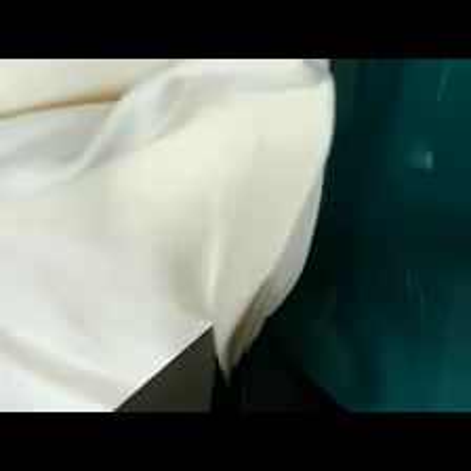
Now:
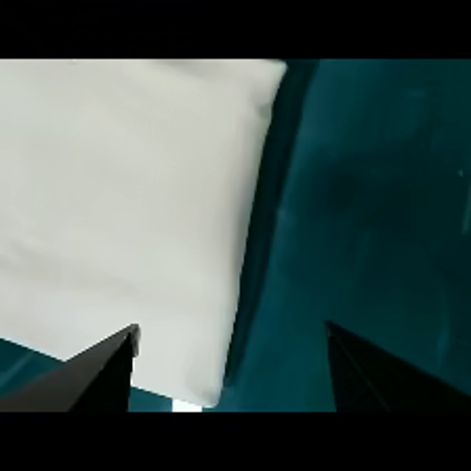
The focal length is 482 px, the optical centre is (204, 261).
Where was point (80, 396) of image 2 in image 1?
on the gripper
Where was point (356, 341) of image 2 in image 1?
on the gripper
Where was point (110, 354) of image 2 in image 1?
on the gripper
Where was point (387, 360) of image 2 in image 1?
on the gripper
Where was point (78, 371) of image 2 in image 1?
on the gripper
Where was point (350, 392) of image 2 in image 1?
on the gripper
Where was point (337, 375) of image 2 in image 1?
on the gripper
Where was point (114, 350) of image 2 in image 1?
on the gripper
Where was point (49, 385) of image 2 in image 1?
on the gripper
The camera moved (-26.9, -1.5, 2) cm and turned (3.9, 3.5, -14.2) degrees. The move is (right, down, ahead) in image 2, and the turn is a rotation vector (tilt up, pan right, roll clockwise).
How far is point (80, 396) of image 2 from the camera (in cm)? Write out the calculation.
Same point in image 1: it moves with the camera, so can't triangulate
Estimated depth ≈ 12.0 cm
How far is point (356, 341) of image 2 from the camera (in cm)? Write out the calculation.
Same point in image 1: it moves with the camera, so can't triangulate
Estimated depth ≈ 14.6 cm
